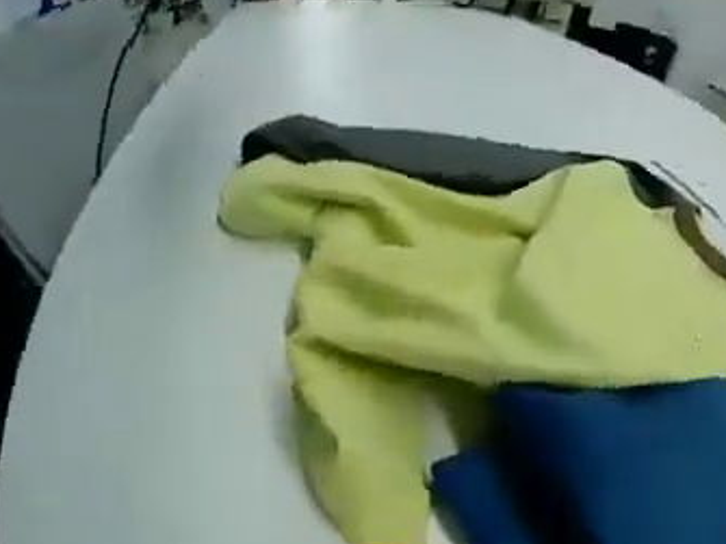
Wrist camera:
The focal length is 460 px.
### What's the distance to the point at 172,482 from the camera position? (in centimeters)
14.5 cm

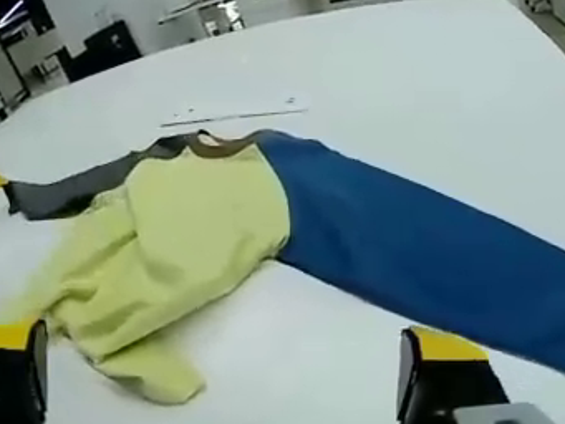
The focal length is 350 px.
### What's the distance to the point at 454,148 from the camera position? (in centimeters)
33.8 cm

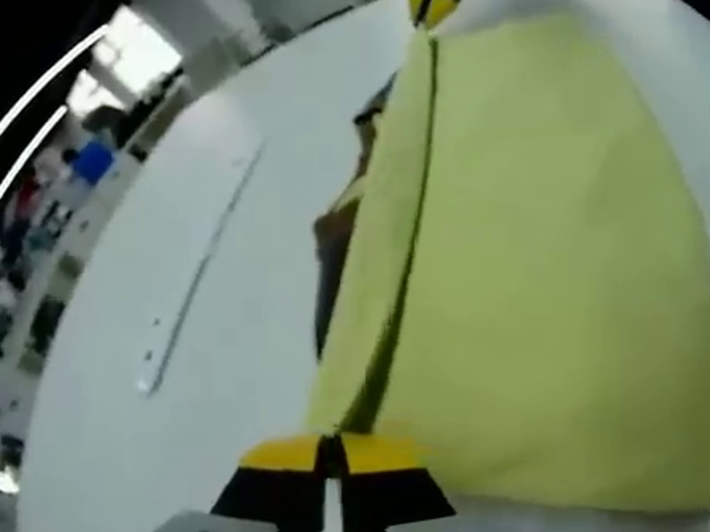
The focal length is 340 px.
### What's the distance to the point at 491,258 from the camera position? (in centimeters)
13.9 cm

